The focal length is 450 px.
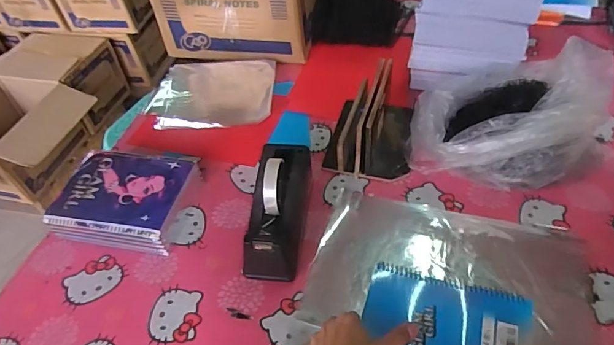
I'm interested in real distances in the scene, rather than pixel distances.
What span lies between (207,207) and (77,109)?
1488 millimetres

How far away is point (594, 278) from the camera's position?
2.078ft

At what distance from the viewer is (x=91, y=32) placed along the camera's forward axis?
2356 mm

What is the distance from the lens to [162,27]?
1.086 m

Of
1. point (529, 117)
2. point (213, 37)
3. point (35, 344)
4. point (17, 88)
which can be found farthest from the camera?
point (17, 88)

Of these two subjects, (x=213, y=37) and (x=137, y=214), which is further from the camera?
(x=213, y=37)

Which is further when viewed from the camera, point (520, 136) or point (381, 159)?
point (381, 159)

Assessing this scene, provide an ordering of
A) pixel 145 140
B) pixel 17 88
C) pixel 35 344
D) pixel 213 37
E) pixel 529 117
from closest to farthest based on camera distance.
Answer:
pixel 35 344 < pixel 529 117 < pixel 145 140 < pixel 213 37 < pixel 17 88

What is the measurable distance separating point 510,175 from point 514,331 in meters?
0.286

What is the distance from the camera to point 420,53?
2.911 feet

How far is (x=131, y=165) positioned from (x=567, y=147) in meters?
0.716

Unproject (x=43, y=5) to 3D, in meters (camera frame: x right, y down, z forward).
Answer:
(-1.348, -0.857, 2.337)

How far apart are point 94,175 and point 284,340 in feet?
1.420

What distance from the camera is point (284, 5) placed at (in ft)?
3.123

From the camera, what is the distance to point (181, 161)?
0.786 metres

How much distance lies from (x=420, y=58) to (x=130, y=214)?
612mm

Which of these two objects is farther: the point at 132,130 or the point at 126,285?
the point at 132,130

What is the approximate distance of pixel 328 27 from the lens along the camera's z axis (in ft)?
3.648

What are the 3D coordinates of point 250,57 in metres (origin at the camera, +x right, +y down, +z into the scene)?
(-0.138, -0.281, 1.100)

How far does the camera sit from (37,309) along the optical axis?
66.7cm

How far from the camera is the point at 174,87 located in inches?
41.00

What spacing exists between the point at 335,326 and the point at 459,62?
0.586 m

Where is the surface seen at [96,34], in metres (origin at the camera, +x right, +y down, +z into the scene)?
(-1.088, -0.714, 2.346)
